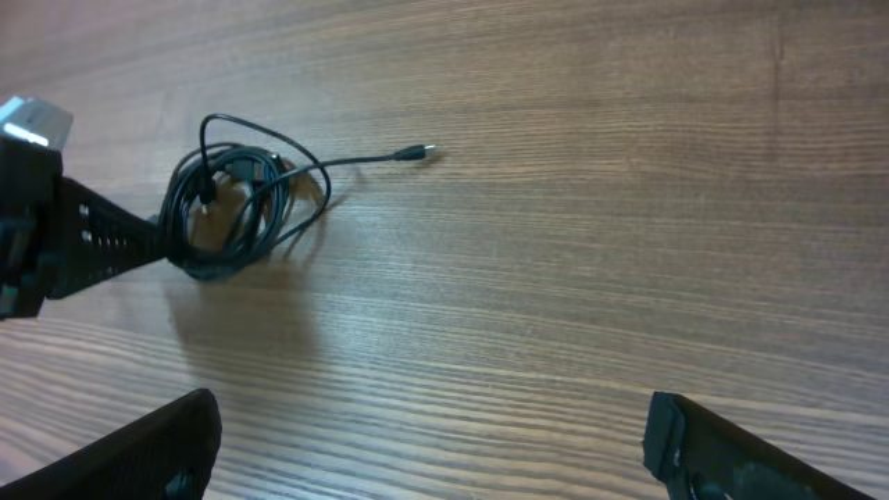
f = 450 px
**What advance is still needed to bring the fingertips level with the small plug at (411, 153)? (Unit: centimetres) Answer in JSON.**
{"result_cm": 24.5}

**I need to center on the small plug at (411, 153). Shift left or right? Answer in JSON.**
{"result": "left"}

